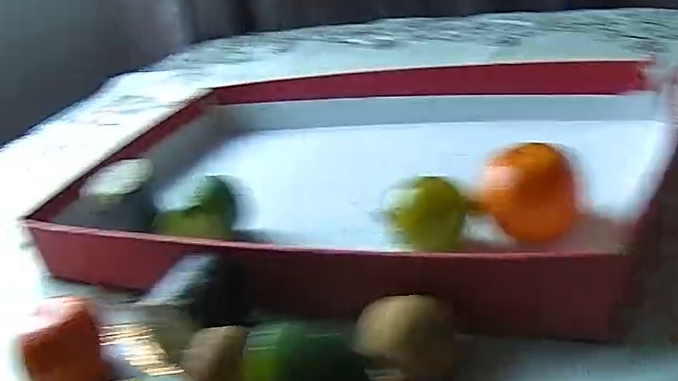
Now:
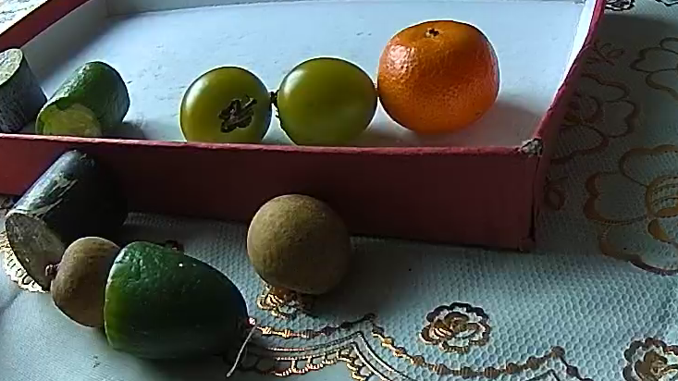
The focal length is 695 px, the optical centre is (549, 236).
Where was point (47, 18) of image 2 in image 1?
[162, 133]
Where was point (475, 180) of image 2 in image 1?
[565, 281]
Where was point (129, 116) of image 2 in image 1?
[242, 225]
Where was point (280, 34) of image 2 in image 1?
[381, 153]
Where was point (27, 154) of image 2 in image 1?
[152, 254]
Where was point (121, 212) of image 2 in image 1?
[244, 309]
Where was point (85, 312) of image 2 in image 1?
out of view
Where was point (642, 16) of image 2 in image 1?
out of view
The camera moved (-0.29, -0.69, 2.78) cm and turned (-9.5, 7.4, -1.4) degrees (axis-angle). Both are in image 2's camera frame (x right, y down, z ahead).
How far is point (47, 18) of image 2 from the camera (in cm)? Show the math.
Same point in image 1: (162, 133)
Lens distortion: too large to triangulate
Depth ≈ 31.1 cm
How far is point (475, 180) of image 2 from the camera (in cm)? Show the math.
Same point in image 1: (565, 281)
Lens distortion: small
With the camera's turn undone = (565, 281) rotated by (9.5, -7.4, 1.4) degrees = (475, 165)
Disparity in y = 165 - 180 = -15 px
Pixels from centre = 165 - 236 = -71 px
Depth = (focal length * move down - pixels from centre * move ahead) / disparity = (695 * (-0.69) - (-71) * 2.78) / (-15) = (-479.55 - (-197.38)) / (-15) = -282.17 / (-15) = 18.8 cm
